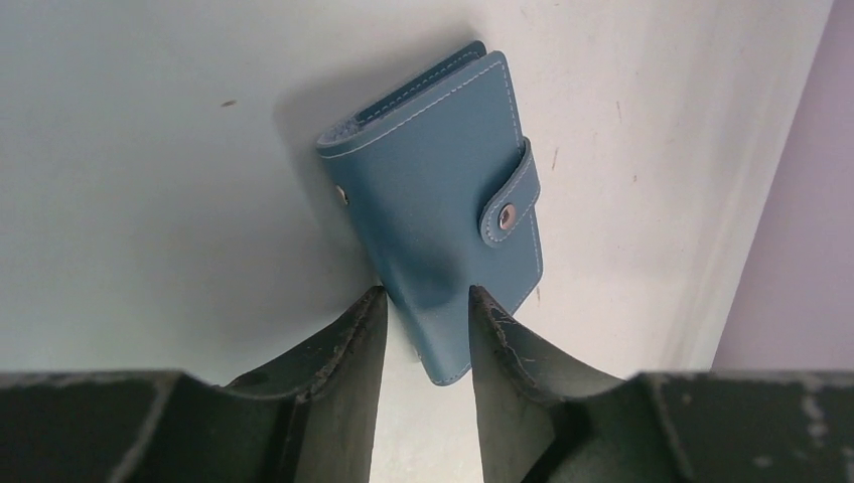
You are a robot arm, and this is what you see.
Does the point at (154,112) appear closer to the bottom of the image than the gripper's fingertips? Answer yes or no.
No.
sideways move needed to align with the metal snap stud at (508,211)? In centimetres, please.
It's 3.1 centimetres to the right.
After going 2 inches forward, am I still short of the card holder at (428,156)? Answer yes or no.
no
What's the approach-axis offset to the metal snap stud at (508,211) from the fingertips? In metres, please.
About 0.029 metres along the axis.
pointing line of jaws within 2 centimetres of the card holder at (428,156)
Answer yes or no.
no
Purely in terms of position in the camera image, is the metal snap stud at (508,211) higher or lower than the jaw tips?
The metal snap stud at (508,211) is higher in the camera image.
